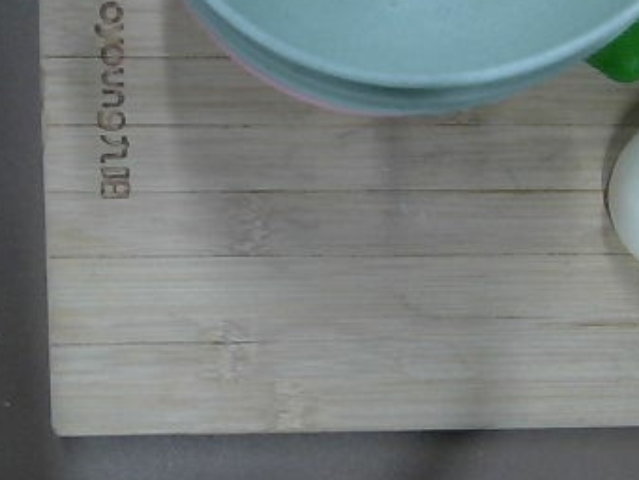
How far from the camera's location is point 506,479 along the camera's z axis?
33.9 centimetres

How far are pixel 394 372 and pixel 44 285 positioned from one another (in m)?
0.13

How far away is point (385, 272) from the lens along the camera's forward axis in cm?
30.6

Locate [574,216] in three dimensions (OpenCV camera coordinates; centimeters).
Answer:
(8.8, -0.8, 31.4)

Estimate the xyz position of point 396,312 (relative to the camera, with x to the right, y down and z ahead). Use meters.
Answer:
(0.027, 0.025, 0.309)

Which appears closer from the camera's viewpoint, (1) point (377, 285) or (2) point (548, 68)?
(2) point (548, 68)

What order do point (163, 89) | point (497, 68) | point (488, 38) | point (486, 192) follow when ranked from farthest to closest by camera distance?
1. point (486, 192)
2. point (163, 89)
3. point (488, 38)
4. point (497, 68)

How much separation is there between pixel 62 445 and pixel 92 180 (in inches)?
3.99

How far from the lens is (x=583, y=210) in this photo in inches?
12.37

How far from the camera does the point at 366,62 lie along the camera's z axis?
0.21m

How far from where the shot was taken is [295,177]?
298 millimetres

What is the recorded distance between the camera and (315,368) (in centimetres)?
30.7

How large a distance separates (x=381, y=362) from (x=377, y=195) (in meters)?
0.06

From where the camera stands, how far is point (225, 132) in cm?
29.2

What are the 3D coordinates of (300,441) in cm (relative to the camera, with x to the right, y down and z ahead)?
(-0.7, 7.6, 32.6)

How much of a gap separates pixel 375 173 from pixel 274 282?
0.168 feet

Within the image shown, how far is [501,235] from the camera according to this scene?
0.31 meters

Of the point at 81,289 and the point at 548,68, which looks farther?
the point at 81,289

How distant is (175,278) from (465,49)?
132mm

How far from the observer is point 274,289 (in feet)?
0.99

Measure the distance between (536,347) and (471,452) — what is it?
50 millimetres

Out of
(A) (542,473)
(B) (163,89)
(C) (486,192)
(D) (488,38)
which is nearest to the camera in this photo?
(D) (488,38)

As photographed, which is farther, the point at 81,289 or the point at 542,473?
the point at 542,473
